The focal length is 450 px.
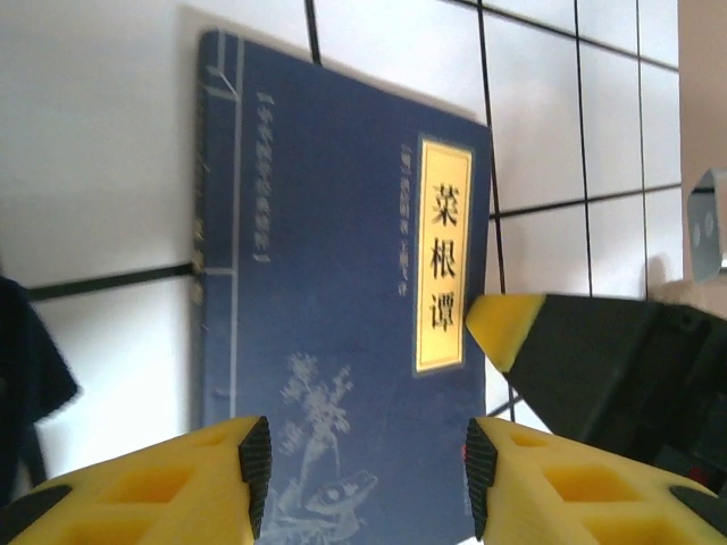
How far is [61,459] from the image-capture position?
0.368ft

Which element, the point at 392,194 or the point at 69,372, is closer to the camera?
the point at 69,372

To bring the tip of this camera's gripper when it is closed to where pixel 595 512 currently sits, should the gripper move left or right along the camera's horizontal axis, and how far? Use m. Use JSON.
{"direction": "right", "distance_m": 0.029}

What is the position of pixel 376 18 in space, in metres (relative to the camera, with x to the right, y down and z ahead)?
(0.006, -0.099, 0.173)

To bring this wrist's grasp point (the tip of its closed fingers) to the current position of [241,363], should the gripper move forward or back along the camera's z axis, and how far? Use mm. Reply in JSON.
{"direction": "forward", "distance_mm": 39}

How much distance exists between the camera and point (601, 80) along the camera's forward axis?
298 millimetres

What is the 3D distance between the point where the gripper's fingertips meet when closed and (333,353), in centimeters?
6.2

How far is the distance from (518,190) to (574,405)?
0.413ft

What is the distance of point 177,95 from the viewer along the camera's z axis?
0.417 feet

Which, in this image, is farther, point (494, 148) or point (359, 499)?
point (494, 148)

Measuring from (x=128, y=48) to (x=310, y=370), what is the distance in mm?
107

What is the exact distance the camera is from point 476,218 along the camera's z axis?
19.9 centimetres

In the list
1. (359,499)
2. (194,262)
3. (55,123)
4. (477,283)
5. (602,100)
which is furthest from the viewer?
(602,100)

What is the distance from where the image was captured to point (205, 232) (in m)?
0.124

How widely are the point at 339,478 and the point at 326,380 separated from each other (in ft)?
0.115

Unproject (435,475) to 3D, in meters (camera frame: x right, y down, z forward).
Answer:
(0.031, 0.084, 0.187)

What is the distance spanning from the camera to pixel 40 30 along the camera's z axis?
10.7 cm

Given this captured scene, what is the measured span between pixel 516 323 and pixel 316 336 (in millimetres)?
77

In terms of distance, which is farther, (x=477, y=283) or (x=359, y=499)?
(x=477, y=283)

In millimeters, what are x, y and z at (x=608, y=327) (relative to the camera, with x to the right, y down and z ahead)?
(83, 18, 150)

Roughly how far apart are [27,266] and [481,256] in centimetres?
16.4

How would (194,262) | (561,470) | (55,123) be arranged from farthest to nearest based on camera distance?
(194,262) > (55,123) > (561,470)

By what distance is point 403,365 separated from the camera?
0.175 metres

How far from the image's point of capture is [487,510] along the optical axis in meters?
0.082

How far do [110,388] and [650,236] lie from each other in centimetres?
39.4

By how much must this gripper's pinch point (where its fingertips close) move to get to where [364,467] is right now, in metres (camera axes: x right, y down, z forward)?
(0.000, 0.036, 0.070)

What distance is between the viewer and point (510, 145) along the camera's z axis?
9.16 inches
